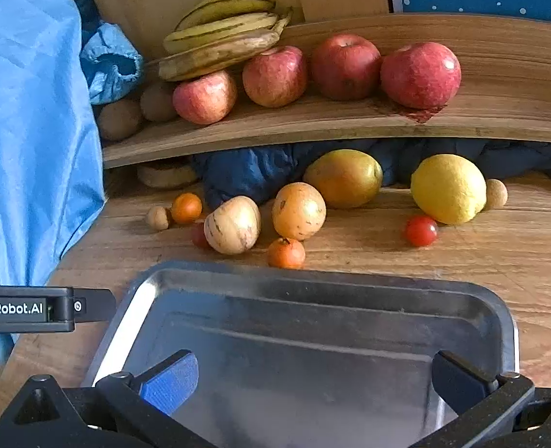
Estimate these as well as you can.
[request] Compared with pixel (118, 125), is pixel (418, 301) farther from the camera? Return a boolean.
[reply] false
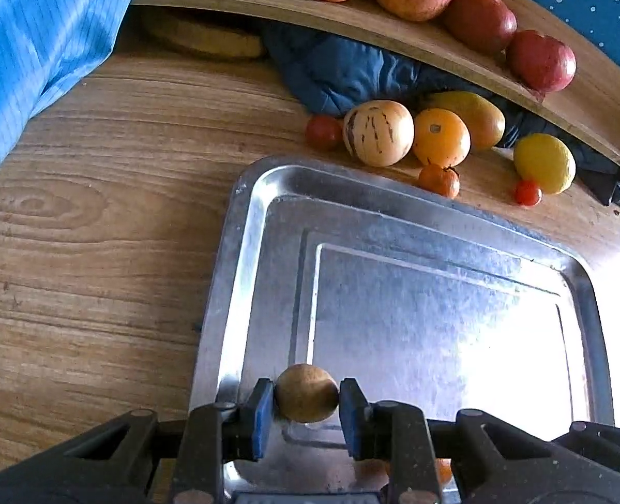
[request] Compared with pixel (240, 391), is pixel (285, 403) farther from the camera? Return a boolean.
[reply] false
